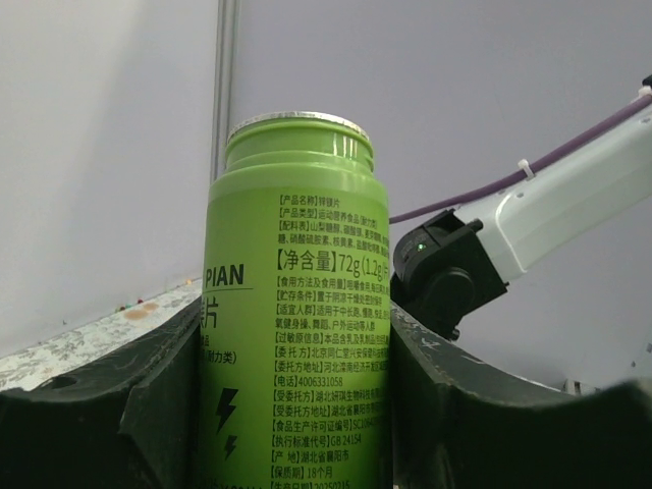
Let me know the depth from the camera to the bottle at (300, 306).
0.093 m, roughly.

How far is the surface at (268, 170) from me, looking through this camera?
0.099 m.

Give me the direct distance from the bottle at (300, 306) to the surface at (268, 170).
approx 0.031 m

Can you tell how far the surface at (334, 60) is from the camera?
I'd say 0.800 m.

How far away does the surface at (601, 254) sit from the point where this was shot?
Depth: 0.690 m.

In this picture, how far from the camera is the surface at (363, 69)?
Estimated at 0.781 m.

